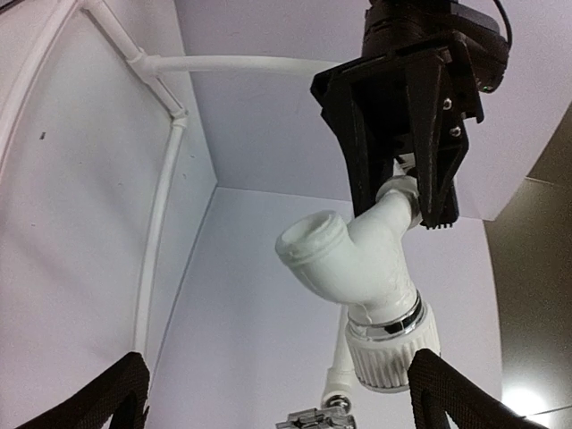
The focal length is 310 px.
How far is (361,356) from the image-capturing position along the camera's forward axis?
0.105m

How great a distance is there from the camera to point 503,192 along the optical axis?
79.5cm

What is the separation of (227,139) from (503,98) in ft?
2.417

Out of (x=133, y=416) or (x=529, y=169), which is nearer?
(x=133, y=416)

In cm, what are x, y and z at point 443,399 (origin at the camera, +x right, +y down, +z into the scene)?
(4.8, 5.3, 7.0)

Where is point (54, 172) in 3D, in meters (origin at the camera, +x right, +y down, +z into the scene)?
(-0.287, -0.054, 0.320)

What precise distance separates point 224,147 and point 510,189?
0.896m

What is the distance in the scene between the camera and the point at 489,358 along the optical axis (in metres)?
0.650

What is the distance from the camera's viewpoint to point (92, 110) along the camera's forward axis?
1.213 ft

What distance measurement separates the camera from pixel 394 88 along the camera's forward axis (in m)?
0.153

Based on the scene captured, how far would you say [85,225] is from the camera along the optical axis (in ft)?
1.290

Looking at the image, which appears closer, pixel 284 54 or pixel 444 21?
pixel 444 21

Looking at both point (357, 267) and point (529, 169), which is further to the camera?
point (529, 169)

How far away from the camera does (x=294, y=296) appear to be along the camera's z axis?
0.790 m

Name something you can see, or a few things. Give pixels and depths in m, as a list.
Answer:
- white faucet (358, 260): 0.087 m

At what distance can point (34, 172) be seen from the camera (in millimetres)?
285

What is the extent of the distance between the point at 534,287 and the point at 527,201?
0.424 metres

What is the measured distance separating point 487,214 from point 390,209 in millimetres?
1018
